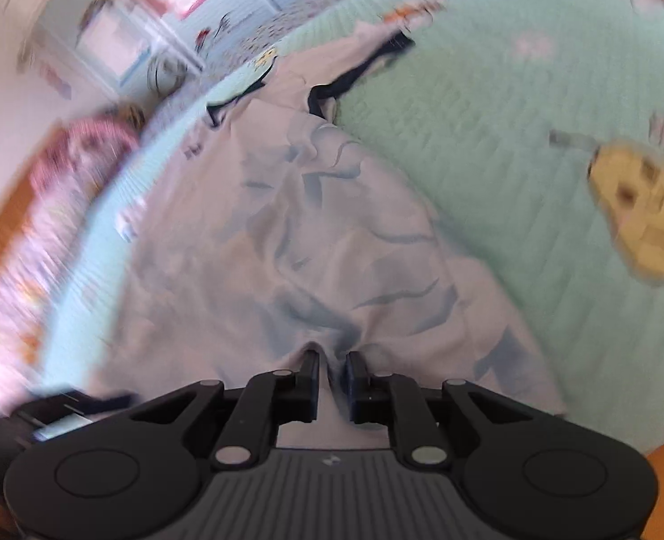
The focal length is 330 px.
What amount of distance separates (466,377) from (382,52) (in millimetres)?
381

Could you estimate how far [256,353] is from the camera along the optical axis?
196mm

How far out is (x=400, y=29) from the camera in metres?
0.371

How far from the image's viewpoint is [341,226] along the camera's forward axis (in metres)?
0.194

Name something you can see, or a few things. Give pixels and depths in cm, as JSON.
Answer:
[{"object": "bedspread", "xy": [511, 144], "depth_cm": 18.4}, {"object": "shirt", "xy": [310, 233], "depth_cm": 20.9}]

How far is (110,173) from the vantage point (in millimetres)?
1308

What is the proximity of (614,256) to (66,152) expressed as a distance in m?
1.787

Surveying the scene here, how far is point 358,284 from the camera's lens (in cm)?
16.8

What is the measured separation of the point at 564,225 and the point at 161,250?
44.0cm

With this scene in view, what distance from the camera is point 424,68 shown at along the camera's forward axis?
0.288 m

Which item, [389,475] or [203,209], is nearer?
[389,475]

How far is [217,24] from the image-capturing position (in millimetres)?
1853

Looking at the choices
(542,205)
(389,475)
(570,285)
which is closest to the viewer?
(389,475)

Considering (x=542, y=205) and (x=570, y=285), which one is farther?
(x=542, y=205)

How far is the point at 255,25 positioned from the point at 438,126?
244.3 centimetres

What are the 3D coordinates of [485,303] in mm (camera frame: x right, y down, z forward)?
(66, 14, 133)

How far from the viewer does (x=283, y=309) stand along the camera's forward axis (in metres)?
0.194

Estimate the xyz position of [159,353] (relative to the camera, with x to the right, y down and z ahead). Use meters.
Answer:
(-0.169, 0.080, 0.289)
